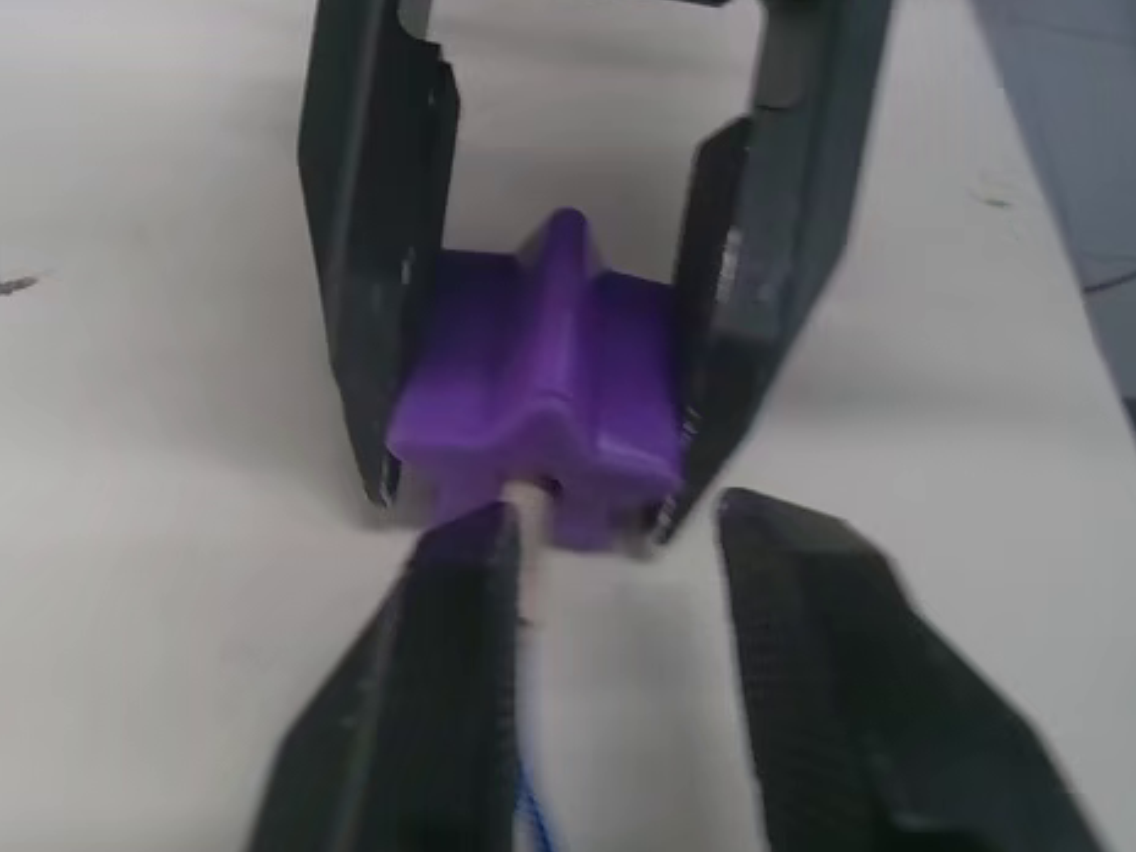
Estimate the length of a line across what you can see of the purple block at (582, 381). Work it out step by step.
Physical span ≈ 2.9 cm
Opposite edges: (421, 348), (673, 400)
Apparent span = sqrt((673 - 421)^2 + (400 - 348)^2) = 257 px
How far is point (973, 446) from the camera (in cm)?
13.3
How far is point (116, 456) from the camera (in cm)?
11.7
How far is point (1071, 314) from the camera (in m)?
0.150
